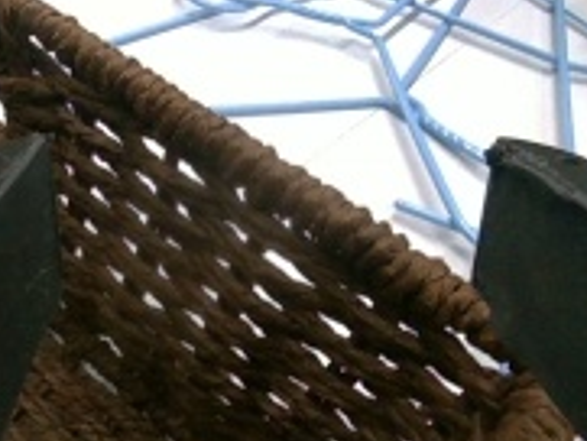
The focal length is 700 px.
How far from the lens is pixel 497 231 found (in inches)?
4.20

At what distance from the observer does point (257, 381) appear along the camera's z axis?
6.45 inches

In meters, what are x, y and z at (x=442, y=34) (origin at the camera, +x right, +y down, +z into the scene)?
(0.079, -0.100, 0.394)

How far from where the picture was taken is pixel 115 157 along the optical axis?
0.537 feet

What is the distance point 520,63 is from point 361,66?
9.1cm

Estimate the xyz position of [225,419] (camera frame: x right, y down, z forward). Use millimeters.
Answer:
(-19, 53, 185)

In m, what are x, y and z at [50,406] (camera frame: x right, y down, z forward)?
(-0.075, 0.057, 0.206)

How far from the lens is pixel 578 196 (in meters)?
0.091

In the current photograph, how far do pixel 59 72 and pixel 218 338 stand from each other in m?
0.073

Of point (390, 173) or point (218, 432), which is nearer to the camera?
point (218, 432)

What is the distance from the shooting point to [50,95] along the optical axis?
16.8 cm

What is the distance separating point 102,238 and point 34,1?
6.0 cm

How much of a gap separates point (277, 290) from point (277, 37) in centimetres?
24.7

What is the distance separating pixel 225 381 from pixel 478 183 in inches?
7.26

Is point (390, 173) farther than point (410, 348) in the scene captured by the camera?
Yes

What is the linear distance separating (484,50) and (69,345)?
27.9 centimetres

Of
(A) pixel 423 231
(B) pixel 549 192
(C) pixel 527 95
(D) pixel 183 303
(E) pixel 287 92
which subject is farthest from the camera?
(C) pixel 527 95

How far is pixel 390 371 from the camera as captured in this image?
0.136m

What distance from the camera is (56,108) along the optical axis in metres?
0.169

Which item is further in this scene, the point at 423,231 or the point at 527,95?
the point at 527,95

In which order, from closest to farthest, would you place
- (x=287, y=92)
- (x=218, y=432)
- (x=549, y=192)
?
(x=549, y=192) → (x=218, y=432) → (x=287, y=92)

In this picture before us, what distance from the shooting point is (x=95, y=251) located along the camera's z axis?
183 mm

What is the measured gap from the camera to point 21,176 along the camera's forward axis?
0.092 meters
